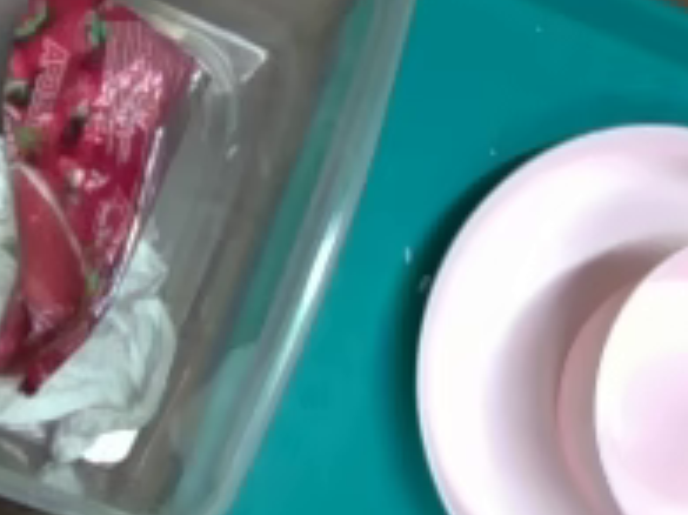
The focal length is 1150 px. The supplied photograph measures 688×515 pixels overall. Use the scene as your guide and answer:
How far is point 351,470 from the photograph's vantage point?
0.41 metres

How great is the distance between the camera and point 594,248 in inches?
17.29

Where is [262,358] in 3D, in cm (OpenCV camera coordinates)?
(-2.5, 2.9, 33.3)

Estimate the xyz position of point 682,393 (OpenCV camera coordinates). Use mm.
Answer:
(120, 50, 441)

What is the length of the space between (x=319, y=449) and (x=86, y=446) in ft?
0.29

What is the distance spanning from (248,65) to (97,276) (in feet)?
0.36

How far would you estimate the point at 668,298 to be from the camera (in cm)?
44.0

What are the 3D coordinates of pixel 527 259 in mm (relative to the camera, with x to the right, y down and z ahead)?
(63, 1, 429)

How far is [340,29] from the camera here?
384mm

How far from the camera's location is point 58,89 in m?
0.35

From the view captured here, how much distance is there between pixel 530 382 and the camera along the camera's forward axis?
16.71 inches

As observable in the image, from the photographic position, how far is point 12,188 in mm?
343

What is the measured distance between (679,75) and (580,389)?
0.14 m

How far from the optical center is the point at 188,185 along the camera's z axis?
1.298 feet

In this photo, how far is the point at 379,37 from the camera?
1.048 feet
